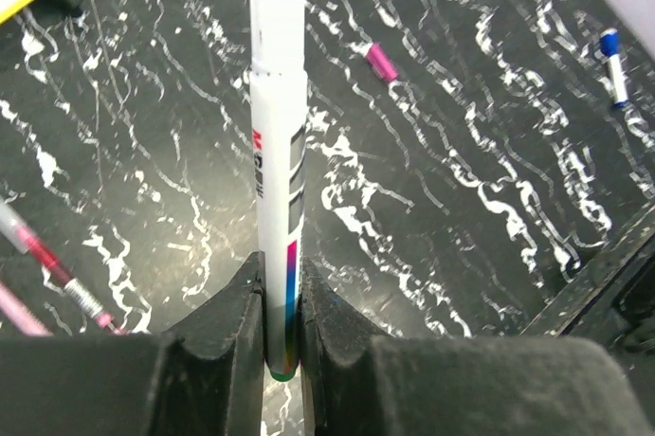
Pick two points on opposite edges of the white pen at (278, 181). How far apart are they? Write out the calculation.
Physical span ≈ 1.0 cm
Edges: (256, 181), (304, 181)
Span in pixels = 304 - 256 = 48 px
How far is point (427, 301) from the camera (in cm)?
36.6
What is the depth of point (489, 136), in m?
0.44
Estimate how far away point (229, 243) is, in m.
0.33
